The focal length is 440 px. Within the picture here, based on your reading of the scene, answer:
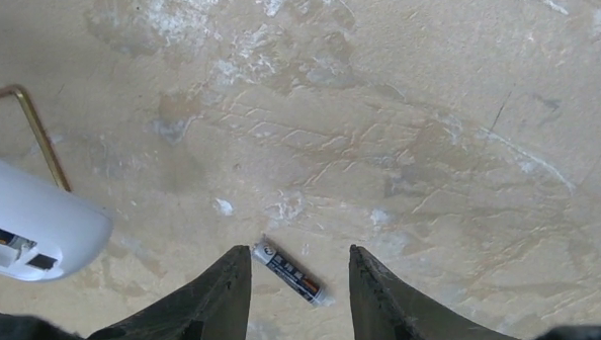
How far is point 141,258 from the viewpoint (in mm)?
240

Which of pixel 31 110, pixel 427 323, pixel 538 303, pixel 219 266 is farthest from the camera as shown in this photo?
pixel 31 110

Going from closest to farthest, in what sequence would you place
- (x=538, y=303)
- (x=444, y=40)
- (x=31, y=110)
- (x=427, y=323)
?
(x=427, y=323), (x=444, y=40), (x=538, y=303), (x=31, y=110)

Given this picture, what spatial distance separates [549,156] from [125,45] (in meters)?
0.198

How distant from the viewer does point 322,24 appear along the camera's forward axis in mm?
190

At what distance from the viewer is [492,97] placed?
184 millimetres

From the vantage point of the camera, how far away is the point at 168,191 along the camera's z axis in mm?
226

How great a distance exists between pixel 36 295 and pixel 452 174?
247 millimetres

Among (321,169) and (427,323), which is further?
(321,169)

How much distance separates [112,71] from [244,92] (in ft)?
0.219

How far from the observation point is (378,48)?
0.617 ft

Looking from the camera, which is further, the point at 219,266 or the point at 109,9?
the point at 109,9

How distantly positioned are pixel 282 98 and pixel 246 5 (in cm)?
4.3

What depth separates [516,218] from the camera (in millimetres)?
196

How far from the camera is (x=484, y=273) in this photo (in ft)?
0.674

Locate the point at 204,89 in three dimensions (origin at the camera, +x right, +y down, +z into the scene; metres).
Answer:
(-0.045, -0.038, 0.208)

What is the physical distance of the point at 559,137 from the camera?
7.22 inches

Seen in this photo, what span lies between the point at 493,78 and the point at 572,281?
10.2cm

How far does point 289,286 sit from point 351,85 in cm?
10.3

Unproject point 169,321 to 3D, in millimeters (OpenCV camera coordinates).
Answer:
(-24, 28, 81)

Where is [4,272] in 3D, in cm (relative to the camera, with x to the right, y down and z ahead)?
(-10.8, 3.7, 15.8)

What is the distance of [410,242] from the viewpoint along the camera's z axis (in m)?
0.208

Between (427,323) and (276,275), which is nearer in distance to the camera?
(427,323)
